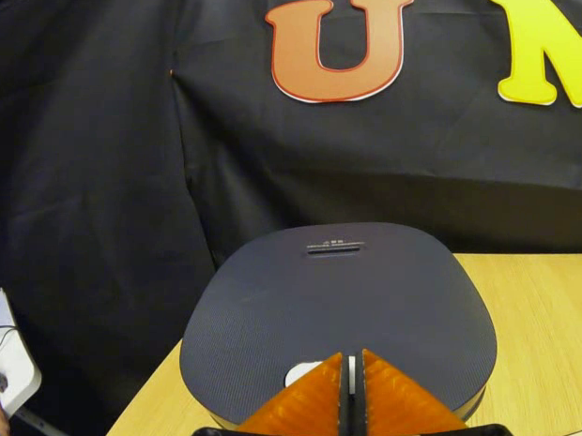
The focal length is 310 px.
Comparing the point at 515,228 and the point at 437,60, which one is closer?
the point at 437,60

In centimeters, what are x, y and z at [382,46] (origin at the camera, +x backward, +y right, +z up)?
(-43.8, 14.3, 35.8)

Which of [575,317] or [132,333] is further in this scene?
[132,333]

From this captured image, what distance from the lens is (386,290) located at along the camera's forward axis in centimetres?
18.1

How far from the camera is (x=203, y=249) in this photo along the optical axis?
0.768m

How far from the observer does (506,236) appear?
0.464 m

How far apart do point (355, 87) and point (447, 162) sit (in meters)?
0.229

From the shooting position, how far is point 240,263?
24.0 centimetres

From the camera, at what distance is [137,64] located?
22.87 inches

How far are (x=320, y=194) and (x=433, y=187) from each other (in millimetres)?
228

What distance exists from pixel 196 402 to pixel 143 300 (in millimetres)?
506

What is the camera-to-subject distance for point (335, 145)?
0.545 meters

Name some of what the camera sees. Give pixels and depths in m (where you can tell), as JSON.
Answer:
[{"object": "button", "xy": [301, 370]}, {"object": "rice cooker", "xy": [331, 303], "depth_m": 0.178}]

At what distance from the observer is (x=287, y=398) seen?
98 millimetres

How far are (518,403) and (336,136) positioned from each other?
1.816 ft

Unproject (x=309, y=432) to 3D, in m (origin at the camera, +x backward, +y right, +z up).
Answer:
(-0.075, 0.001, -0.080)

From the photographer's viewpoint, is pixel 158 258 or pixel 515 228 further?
pixel 158 258

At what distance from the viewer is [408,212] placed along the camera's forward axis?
53.7cm
